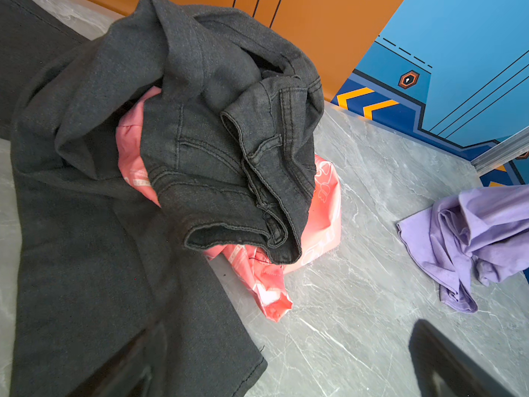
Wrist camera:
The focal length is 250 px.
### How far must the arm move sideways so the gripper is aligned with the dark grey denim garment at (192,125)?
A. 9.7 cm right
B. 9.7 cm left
B

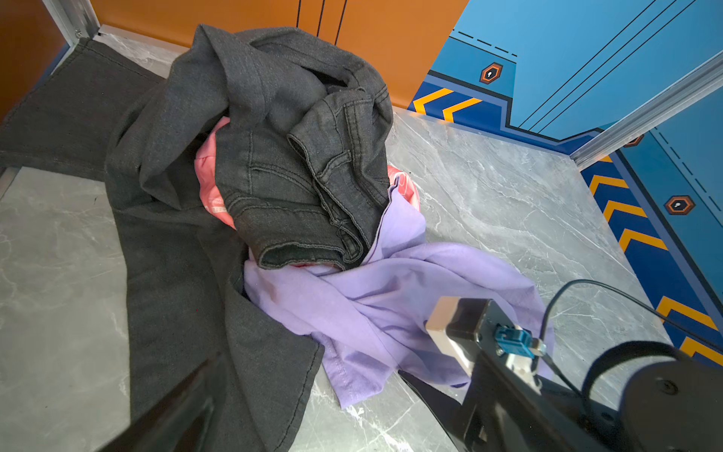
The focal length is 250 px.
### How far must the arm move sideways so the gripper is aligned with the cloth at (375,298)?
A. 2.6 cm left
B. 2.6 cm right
B

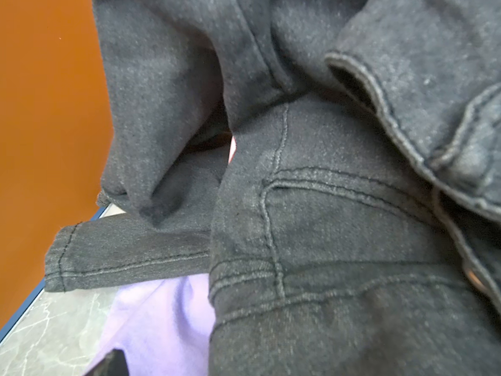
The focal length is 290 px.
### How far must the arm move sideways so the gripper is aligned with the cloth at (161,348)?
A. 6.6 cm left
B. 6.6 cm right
A

